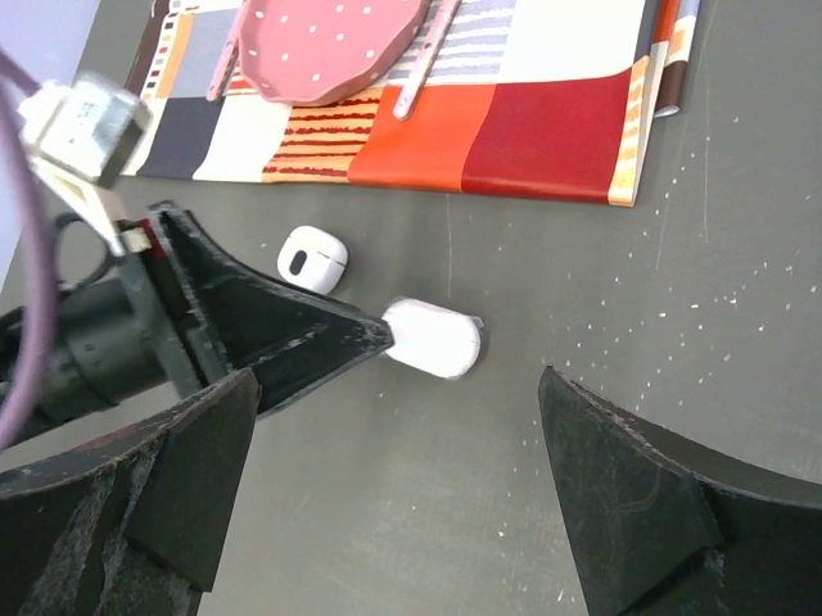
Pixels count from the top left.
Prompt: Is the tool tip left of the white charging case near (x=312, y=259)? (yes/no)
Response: no

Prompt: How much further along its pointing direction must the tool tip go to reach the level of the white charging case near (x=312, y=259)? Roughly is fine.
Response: 7 inches

